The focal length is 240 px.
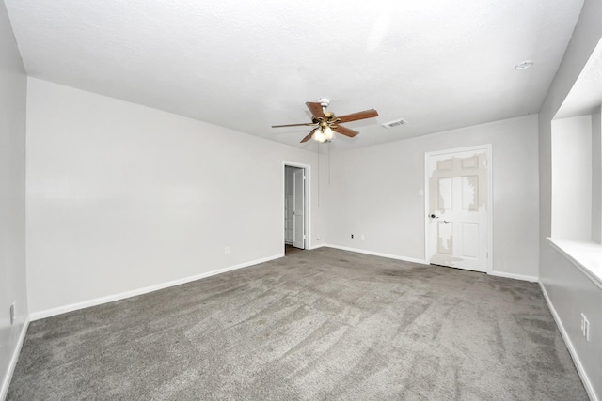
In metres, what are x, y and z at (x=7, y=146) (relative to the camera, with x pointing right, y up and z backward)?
(-2.16, 0.40, -1.76)

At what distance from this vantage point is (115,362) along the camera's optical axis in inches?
70.6

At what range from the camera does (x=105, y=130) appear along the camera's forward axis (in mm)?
2869

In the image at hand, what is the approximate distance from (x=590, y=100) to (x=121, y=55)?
13.1ft

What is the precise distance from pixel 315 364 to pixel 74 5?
2925 millimetres

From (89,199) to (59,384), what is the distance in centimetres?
189

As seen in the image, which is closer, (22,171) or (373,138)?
(22,171)

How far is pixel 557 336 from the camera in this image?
2072 millimetres

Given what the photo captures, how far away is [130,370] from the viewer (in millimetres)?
1713

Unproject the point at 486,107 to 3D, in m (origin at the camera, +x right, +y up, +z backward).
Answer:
(2.47, 1.24, -3.19)

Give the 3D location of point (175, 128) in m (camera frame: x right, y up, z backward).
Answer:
(-1.80, 1.04, -3.44)

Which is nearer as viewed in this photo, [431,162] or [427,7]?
[427,7]

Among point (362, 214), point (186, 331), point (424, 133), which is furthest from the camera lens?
point (362, 214)

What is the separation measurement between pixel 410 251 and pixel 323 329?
3.14 meters

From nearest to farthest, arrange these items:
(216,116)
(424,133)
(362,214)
1. (216,116)
2. (424,133)
3. (362,214)

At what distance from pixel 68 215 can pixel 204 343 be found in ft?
6.91

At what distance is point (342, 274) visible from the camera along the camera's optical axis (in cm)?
387

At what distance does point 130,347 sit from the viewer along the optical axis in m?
1.99

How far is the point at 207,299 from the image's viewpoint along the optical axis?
2943mm

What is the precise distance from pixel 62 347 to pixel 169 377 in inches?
44.6

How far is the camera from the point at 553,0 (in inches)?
58.0

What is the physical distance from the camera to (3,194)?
1657mm
